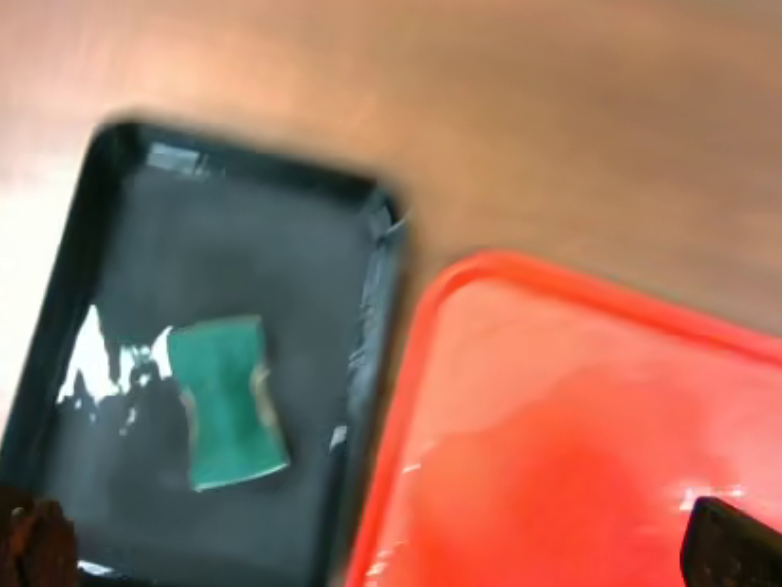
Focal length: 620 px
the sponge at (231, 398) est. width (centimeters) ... 4.8
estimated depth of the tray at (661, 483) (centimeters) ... 40.5
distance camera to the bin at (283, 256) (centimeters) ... 38.8
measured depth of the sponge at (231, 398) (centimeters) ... 35.6
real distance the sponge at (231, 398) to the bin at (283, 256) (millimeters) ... 94
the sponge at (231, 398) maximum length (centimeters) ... 9.6
